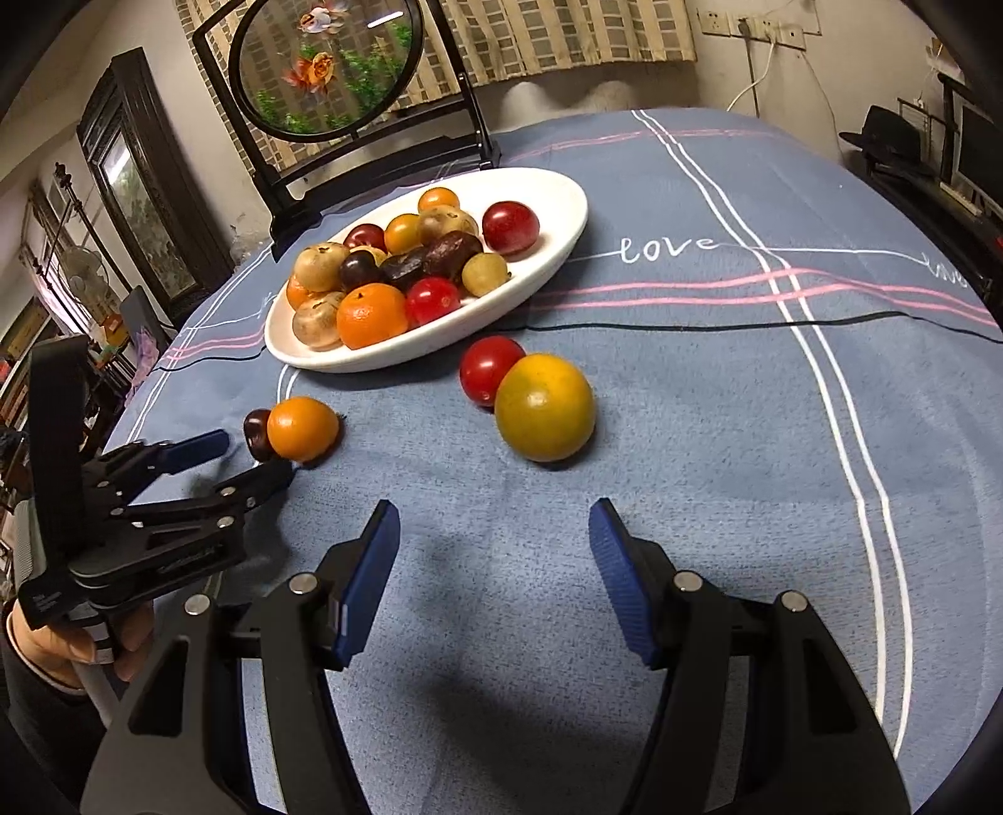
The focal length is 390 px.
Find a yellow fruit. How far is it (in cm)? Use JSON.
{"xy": [545, 405], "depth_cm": 13.0}
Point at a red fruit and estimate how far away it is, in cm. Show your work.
Pixel: (486, 363)
Opposite edges: (468, 396), (505, 337)
Size in the image = √((505 − 468)² + (396 − 337)²) = 70 px
Actual size ≈ 3.0 cm
Depth = focal length × actual size / size in the image = 390 × 3.0 / 70 = 16.7 cm
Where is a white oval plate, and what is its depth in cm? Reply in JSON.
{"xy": [558, 202], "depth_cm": 25.2}
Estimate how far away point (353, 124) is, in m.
0.395
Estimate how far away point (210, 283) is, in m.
1.226
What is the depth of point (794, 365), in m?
0.136
